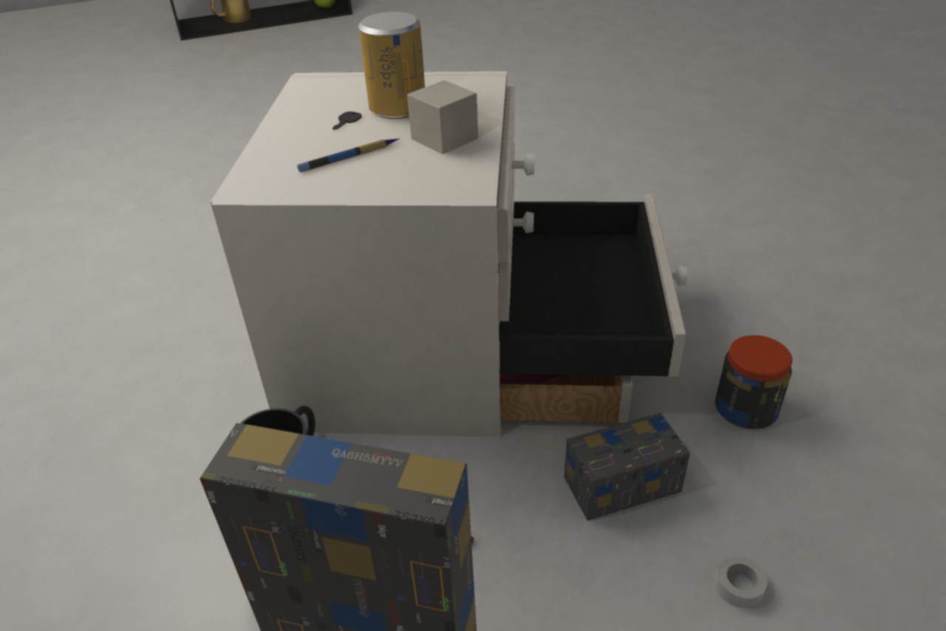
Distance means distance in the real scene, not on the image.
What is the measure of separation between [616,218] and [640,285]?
137mm

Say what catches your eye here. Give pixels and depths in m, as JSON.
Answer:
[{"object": "pen", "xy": [344, 154], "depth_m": 0.870}, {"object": "can", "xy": [392, 61], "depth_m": 0.907}]

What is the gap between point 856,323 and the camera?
115.7 centimetres

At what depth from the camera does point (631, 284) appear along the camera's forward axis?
3.570 feet

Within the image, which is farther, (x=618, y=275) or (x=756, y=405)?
(x=618, y=275)

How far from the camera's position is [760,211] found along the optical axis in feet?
4.636

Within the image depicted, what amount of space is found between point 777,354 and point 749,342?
36 millimetres

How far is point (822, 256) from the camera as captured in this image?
51.01 inches

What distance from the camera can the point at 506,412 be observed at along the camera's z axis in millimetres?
1003

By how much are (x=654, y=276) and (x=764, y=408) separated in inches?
8.52

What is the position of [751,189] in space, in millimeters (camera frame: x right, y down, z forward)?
(538, -243, 1476)

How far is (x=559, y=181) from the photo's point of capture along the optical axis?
5.008 feet

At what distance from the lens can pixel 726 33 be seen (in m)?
2.143

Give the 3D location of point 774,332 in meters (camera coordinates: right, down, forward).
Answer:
(0.453, 0.025, 1.149)

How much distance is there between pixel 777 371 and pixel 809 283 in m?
0.366

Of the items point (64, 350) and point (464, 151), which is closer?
point (464, 151)

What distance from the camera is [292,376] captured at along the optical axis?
959 millimetres

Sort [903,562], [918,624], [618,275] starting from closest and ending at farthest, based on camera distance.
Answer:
1. [918,624]
2. [903,562]
3. [618,275]
